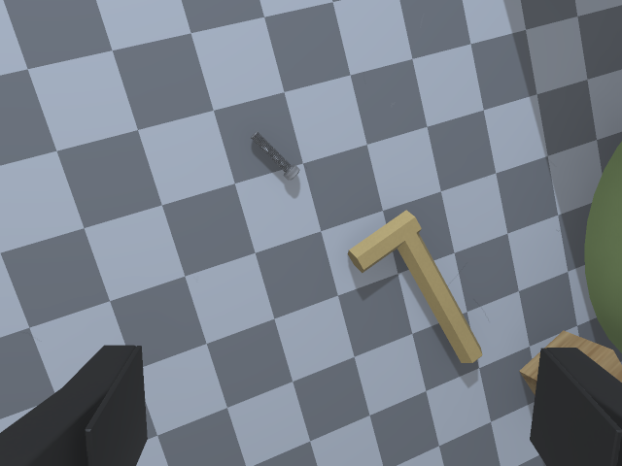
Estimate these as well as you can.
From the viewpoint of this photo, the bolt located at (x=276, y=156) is 16.6 cm away.
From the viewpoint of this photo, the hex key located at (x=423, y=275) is 18.2 cm away.
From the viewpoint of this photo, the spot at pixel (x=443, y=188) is 18.8 cm away.
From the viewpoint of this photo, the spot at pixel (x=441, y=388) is 19.8 cm away.
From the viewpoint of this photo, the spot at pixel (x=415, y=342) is 19.2 cm away.
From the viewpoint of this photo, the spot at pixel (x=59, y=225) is 15.4 cm away.
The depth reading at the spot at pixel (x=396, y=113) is 18.0 cm.
